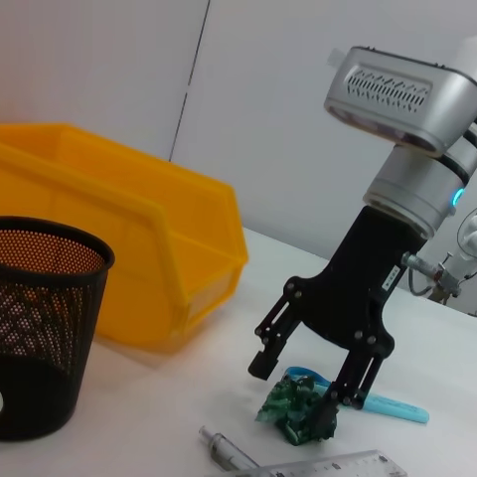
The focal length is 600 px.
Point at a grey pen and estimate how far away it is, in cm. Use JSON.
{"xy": [227, 454], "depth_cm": 37.0}
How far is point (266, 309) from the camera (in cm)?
60.4
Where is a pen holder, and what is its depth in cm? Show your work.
Pixel: (28, 345)
Edge pixels: (39, 220), (39, 435)
Span in pixels = 435 - 220 = 215 px
Real span ≈ 12.6 cm
Distance from the camera = focal length * real span / span in pixels = 600 * 12.6 / 215 = 35.2 cm
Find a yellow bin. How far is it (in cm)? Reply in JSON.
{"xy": [194, 243], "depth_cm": 54.0}
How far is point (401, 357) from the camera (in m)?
0.59
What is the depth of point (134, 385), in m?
0.42
